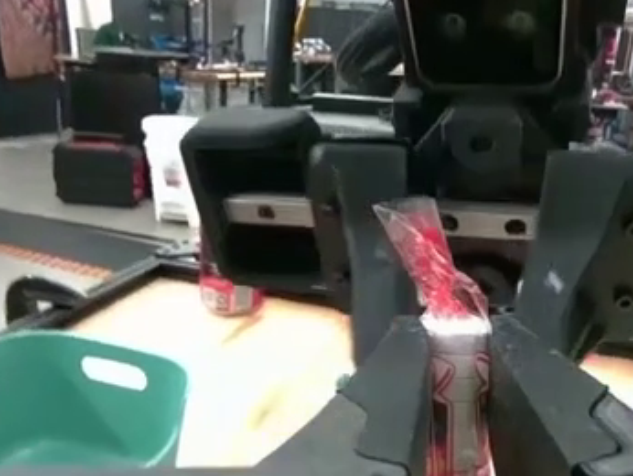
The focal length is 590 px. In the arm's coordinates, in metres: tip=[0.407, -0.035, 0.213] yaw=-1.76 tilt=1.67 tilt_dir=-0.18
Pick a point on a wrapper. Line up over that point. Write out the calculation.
Wrapper: pixel (456, 323)
Spot straight below the gripper: (453, 343)
Offset right in the image ~ -0.001 m
Offset up in the image ~ -0.006 m, after correcting for the viewing angle (in raw pixels, the point is above the landing spot)
Image right, in the arm's axes = (cos(yaw), sin(yaw)) = (cos(-1.76), sin(-1.76)) = (-0.188, -0.982)
Image up, in the arm's axes = (-sin(yaw), cos(yaw)) = (0.982, -0.188)
Move = offset right * image right + offset up * image up = -0.001 * (-0.188, -0.982) + (-0.006) * (0.982, -0.188) = (-0.006, 0.002) m
Goal = tip + move = (0.407, -0.035) + (-0.006, 0.002) = (0.401, -0.033) m
Length of the move = sqrt((-0.006)**2 + 0.002**2) = 0.006 m
Already lined up (within 0.02 m)? 0.006 < 0.02, so yes
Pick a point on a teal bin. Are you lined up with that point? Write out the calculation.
Teal bin: pixel (53, 398)
Spot straight below the gripper: (453, 343)
Offset right in the image ~ -0.217 m
Offset up in the image ~ 0.247 m, after correcting for the viewing angle (in raw pixels, the point is below the landing spot)
Image right, in the arm's axes = (cos(yaw), sin(yaw)) = (cos(-1.76), sin(-1.76)) = (-0.188, -0.982)
Image up, in the arm's axes = (-sin(yaw), cos(yaw)) = (0.982, -0.188)
Move = offset right * image right + offset up * image up = -0.217 * (-0.188, -0.982) + 0.247 * (0.982, -0.188) = (0.283, 0.167) m
Goal = tip + move = (0.407, -0.035) + (0.283, 0.167) = (0.690, 0.132) m
Length of the move = sqrt(0.283**2 + 0.167**2) = 0.329 m
Lined up (within 0.02 m)? 0.329 >= 0.02, so no
